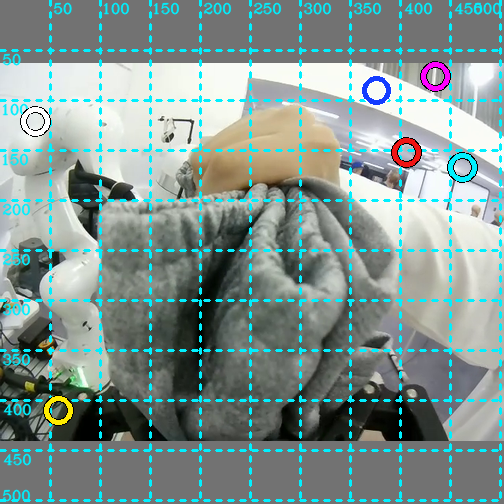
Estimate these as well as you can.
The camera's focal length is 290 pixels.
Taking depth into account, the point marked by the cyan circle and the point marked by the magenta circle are 6.9 feet apart.
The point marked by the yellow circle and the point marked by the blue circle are 14.6 feet apart.
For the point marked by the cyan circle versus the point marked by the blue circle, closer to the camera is the point marked by the blue circle.
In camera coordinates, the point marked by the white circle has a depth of 6.4 feet.
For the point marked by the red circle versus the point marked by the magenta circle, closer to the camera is the point marked by the magenta circle.
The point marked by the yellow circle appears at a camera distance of 1.8 feet.
